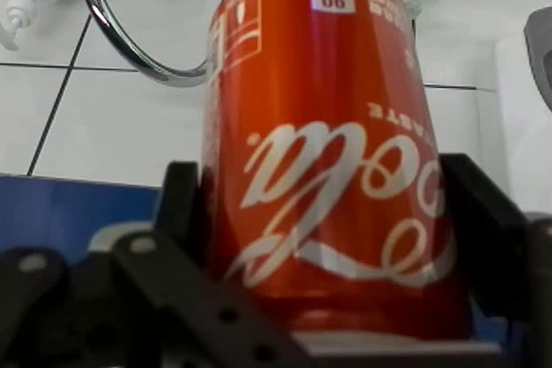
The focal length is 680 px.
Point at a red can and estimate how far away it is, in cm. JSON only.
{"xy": [324, 73], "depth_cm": 14.8}
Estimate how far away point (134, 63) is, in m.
0.609
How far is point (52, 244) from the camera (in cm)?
29.2
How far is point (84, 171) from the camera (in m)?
0.737
